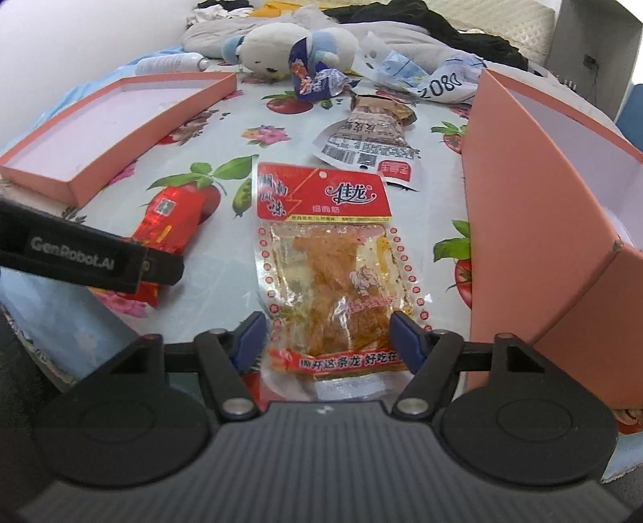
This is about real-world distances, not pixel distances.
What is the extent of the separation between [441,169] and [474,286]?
0.545 ft

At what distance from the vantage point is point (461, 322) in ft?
0.56

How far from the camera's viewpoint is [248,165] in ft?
0.91

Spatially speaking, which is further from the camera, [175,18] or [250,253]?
[175,18]

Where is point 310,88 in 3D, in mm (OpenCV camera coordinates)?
(-23, -227, 379)

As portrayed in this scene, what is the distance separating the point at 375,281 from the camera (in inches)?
6.22

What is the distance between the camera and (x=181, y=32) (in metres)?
1.33

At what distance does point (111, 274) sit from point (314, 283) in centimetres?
9.6

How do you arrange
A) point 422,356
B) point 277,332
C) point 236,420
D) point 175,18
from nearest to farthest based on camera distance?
point 236,420 < point 422,356 < point 277,332 < point 175,18

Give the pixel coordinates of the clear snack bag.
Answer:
[330, 274]

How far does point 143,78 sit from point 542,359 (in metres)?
0.70

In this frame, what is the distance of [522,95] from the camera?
10.92 inches

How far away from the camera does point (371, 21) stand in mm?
704

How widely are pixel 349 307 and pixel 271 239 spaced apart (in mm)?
56

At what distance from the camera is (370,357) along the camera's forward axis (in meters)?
0.14

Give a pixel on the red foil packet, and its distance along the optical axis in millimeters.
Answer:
(168,225), 184 millimeters

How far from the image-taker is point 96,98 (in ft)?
1.34

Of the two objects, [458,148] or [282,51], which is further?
[282,51]

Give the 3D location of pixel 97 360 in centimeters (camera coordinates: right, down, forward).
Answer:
(-14.9, 7.2, 14.1)
